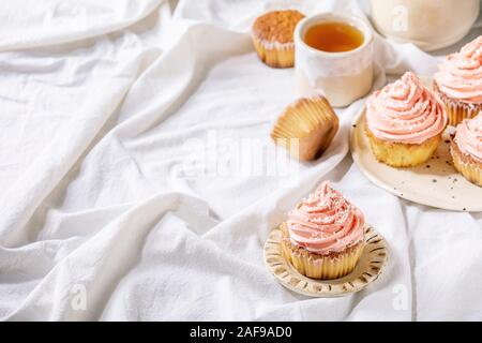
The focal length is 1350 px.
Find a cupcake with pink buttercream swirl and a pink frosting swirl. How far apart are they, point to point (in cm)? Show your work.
Cupcake with pink buttercream swirl: at (324, 235), depth: about 118.1 cm
Pink frosting swirl: at (405, 112), depth: about 128.9 cm
Gap across the image: about 14.0 cm
Depth gap = 128.9 - 118.1 = 10.8 cm
Total distance = sqrt(gap across the image^2 + depth gap^2) = sqrt(14.0^2 + 10.8^2) = 17.7 cm
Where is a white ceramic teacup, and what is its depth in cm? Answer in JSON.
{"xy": [333, 65], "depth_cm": 136.2}
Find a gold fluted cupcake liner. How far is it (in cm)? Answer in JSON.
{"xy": [321, 261], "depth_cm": 118.0}
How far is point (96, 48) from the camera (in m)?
1.49
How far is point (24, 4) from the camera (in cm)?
153.2
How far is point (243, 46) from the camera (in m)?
1.49
